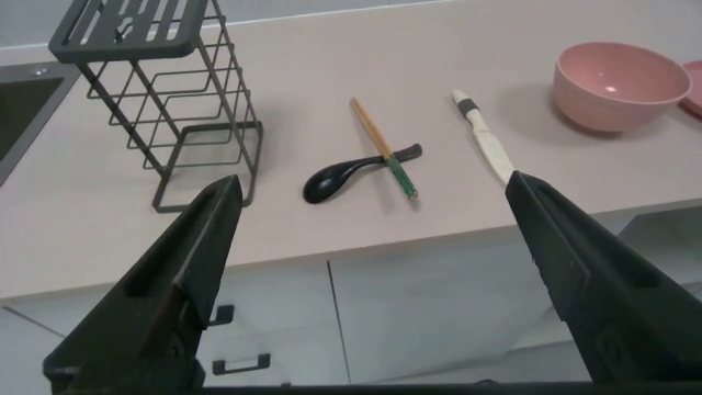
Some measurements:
Distance from camera: which is greater, the spoon seen at 325,183 or the spot at 494,92? Use a full sentence.
Answer:
Comparing how far the spoon seen at 325,183 and the spot at 494,92 are from the camera, the farther is the spot at 494,92.
